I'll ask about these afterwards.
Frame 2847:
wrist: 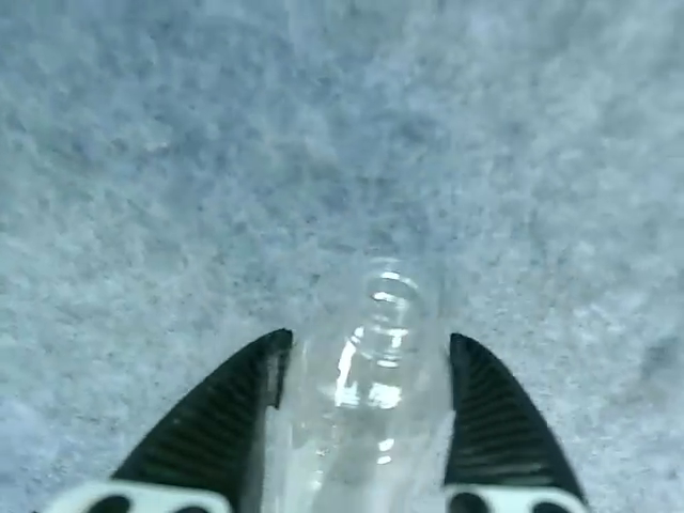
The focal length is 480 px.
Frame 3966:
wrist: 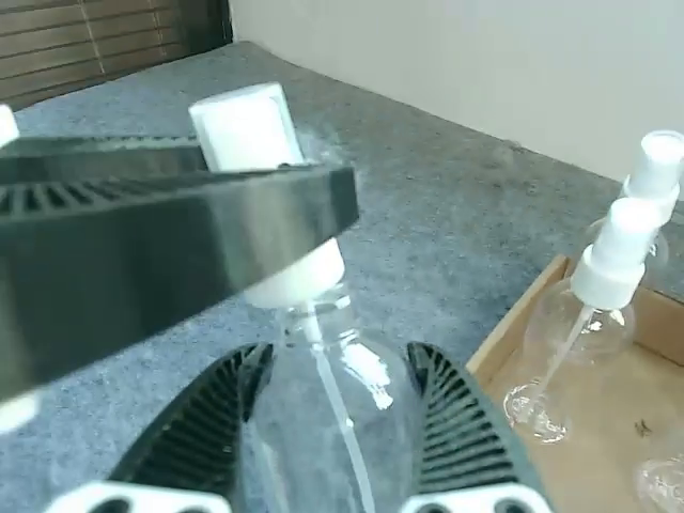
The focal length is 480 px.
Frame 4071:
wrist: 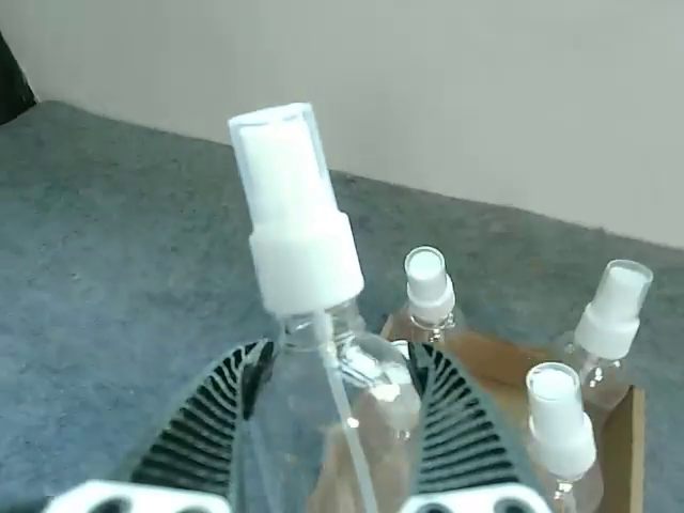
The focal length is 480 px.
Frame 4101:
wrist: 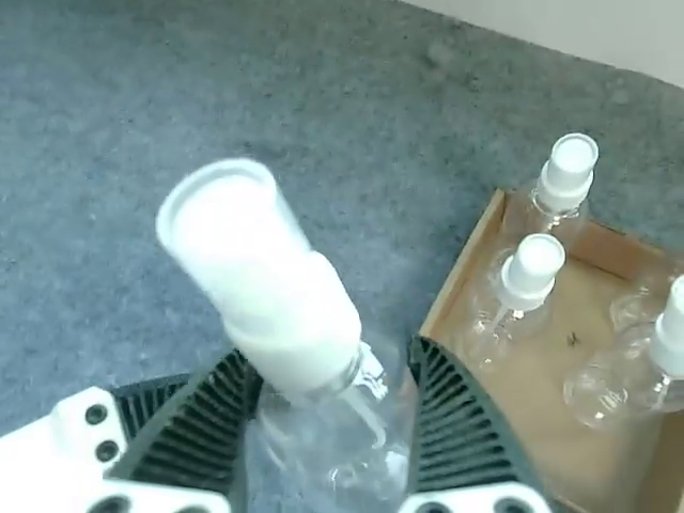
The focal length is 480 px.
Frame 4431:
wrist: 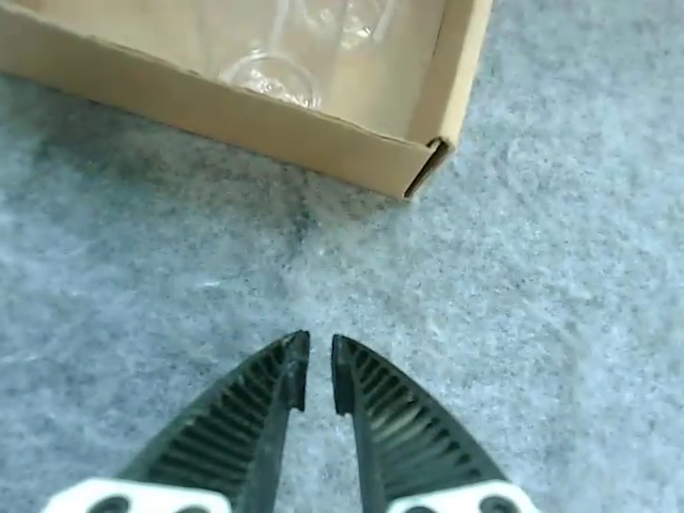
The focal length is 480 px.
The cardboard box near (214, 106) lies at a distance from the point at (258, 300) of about 5.9 cm.
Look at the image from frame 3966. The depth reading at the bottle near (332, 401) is 10.4 cm.
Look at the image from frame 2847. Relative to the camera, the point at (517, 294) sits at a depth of 12.2 cm.
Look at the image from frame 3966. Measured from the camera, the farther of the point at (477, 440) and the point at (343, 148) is the point at (343, 148).
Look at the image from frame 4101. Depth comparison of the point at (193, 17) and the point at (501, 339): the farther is the point at (193, 17).
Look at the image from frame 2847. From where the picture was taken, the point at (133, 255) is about 13.1 cm away.
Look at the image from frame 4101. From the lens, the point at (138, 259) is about 35.9 cm away.
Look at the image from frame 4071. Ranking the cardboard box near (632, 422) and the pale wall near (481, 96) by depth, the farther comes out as the pale wall.
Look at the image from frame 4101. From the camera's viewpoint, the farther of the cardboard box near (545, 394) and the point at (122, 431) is the cardboard box near (545, 394).
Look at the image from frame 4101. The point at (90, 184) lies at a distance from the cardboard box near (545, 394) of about 37.3 cm.
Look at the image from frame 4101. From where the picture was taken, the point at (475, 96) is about 39.5 cm away.
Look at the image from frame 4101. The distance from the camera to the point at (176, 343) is 32.8 cm.
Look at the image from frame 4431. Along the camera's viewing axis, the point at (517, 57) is 19.7 cm out.
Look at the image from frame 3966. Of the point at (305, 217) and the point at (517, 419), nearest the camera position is the point at (305, 217).
